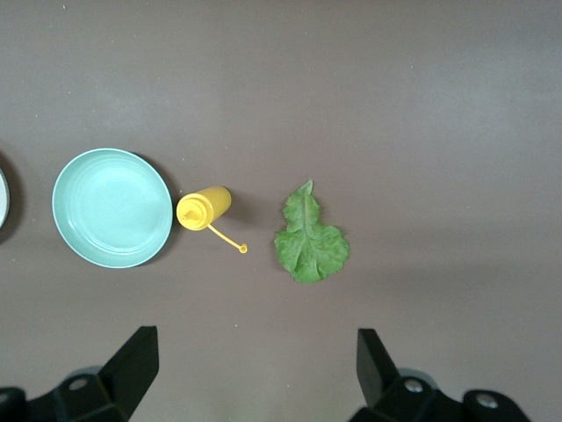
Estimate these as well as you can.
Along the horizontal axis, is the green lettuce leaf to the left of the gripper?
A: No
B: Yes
A
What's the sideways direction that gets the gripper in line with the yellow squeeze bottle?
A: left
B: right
A
